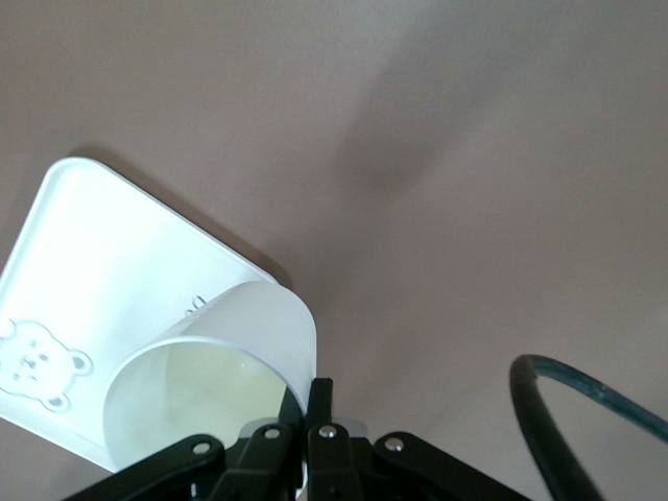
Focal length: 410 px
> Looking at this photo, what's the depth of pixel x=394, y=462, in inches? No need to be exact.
roughly 4 inches
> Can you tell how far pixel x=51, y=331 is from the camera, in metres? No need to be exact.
roughly 0.38 metres
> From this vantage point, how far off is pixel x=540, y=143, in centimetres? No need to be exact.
roughly 30 centimetres
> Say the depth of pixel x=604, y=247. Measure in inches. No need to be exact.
roughly 13 inches
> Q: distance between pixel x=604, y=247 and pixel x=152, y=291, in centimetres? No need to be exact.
roughly 39 centimetres
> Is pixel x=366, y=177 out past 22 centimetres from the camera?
yes
